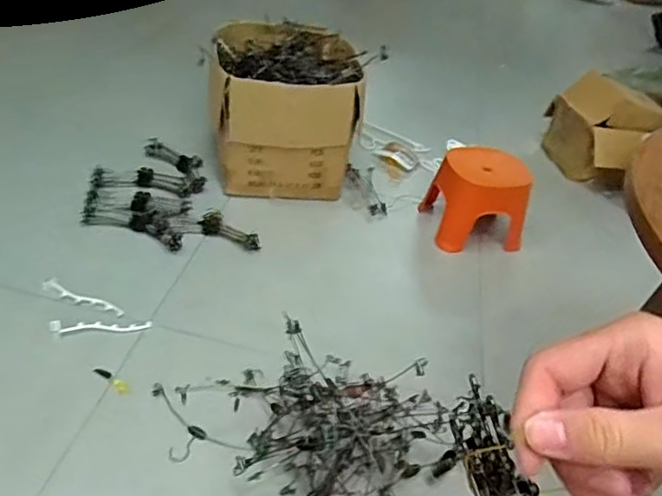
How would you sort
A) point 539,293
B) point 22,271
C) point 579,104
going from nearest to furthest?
point 22,271 → point 539,293 → point 579,104

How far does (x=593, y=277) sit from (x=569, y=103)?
0.77 m

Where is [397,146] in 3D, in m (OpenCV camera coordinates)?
(0.226, -0.344, 2.018)

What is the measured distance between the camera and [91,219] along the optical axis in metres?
1.58

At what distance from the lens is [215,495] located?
103.6 centimetres

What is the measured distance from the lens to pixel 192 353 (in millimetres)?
1259

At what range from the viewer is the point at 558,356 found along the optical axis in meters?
0.27

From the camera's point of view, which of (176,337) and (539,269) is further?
(539,269)

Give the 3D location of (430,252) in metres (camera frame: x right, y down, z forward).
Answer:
(0.274, 0.013, 1.632)

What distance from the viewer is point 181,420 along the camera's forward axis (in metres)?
1.13

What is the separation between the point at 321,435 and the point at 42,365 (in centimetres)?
61.3

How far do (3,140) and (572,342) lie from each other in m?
2.02

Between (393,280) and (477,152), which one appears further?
(477,152)

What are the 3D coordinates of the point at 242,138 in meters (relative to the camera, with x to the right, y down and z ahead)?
(-0.246, -0.303, 1.638)

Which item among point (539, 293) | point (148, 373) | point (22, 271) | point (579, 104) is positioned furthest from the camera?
point (579, 104)

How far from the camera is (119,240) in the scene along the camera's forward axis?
4.972 feet

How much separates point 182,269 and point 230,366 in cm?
33.2

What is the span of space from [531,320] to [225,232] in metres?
0.84

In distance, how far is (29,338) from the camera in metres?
1.25

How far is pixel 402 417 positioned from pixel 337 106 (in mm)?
908

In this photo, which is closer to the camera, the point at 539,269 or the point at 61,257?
the point at 61,257

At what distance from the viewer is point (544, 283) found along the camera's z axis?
5.292 feet

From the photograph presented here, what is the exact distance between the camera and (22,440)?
108.4cm
